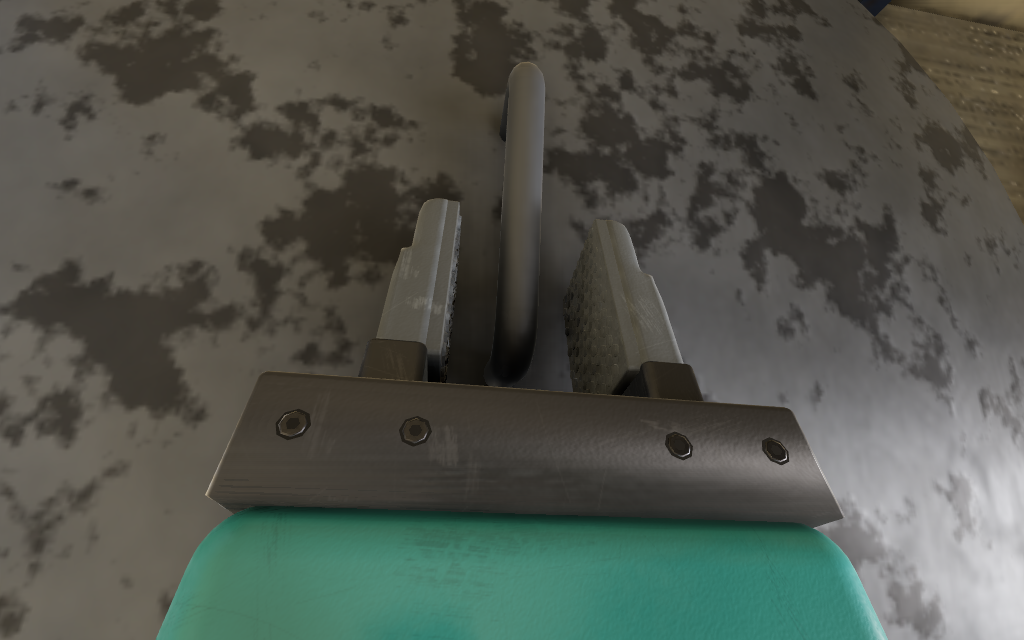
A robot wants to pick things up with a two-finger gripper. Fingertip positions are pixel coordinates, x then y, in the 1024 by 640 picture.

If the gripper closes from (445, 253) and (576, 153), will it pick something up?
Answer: Yes

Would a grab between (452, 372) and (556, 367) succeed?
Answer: No

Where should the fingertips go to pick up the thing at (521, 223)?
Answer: [[463, 236], [559, 245]]

